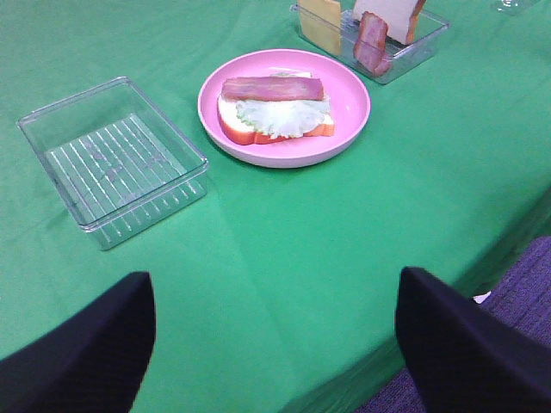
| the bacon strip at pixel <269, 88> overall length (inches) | 5 |
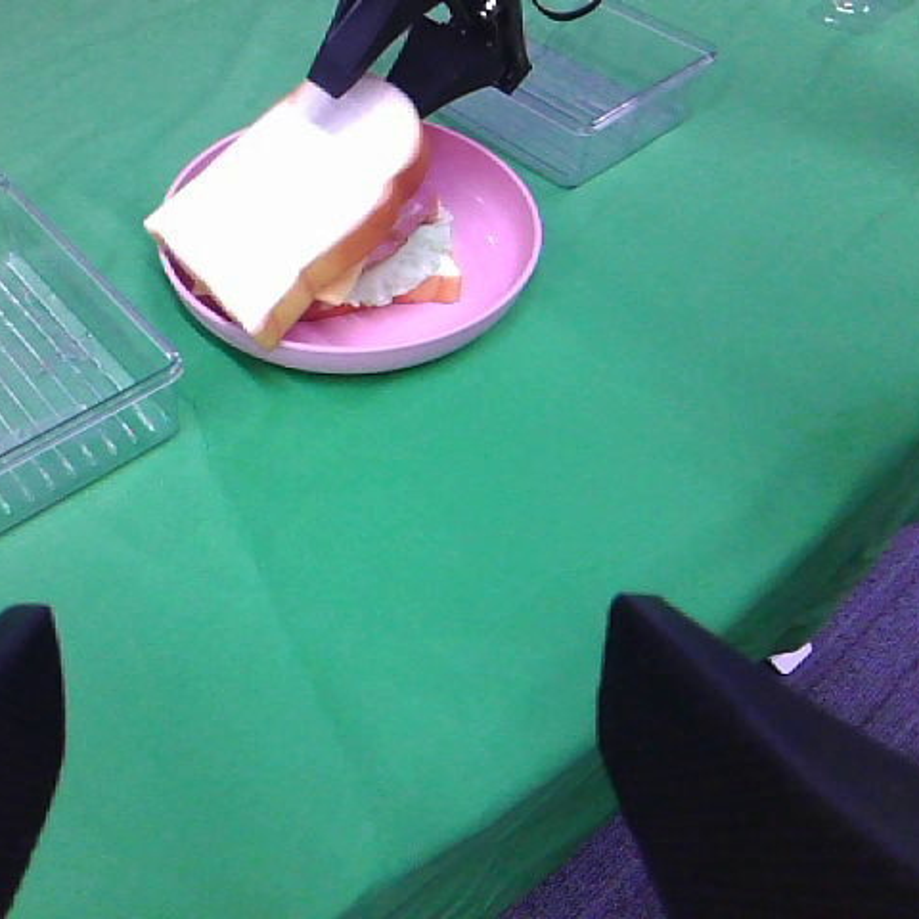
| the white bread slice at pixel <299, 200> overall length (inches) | 5 |
